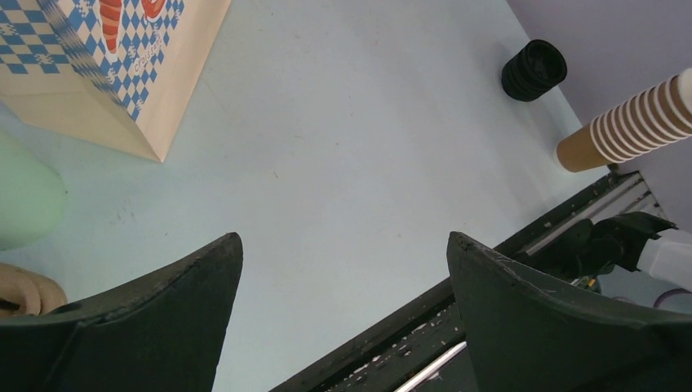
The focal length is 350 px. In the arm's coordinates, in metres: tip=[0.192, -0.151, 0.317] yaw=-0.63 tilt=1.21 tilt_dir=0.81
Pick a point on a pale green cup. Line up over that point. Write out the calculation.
Pale green cup: at (32, 187)
Going straight down, the gripper lands at: (267, 285)
Offset right in the picture ≈ -0.229 m
Offset up in the picture ≈ 0.081 m
Picture right, in the arm's axes = (cos(yaw), sin(yaw)) = (cos(-0.63), sin(-0.63)) = (0.808, -0.589)
Picture up, in the arm's axes = (-sin(yaw), cos(yaw)) = (0.589, 0.808)
Move = offset right × picture right + offset up × picture up = -0.229 × (0.808, -0.589) + 0.081 × (0.589, 0.808) = (-0.137, 0.200) m
Goal = tip + move = (0.192, -0.151) + (-0.137, 0.200) = (0.055, 0.049) m
Distance to move = √((-0.137)² + 0.200²) = 0.242 m
Lined up to begin with (within 0.02 m)? 0.242 ≥ 0.02, so no
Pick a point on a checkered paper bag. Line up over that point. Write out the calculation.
Checkered paper bag: at (102, 57)
Going straight down, the gripper lands at: (267, 285)
Offset right in the picture ≈ -0.153 m
Offset up in the picture ≈ 0.153 m
Picture right, in the arm's axes = (cos(yaw), sin(yaw)) = (cos(-0.63), sin(-0.63)) = (0.808, -0.589)
Picture up, in the arm's axes = (-sin(yaw), cos(yaw)) = (0.589, 0.808)
Move = offset right × picture right + offset up × picture up = -0.153 × (0.808, -0.589) + 0.153 × (0.589, 0.808) = (-0.034, 0.214) m
Goal = tip + move = (0.192, -0.151) + (-0.034, 0.214) = (0.158, 0.063) m
Distance to move = √((-0.034)² + 0.214²) = 0.217 m
Lined up to begin with (within 0.02 m)? 0.217 ≥ 0.02, so no
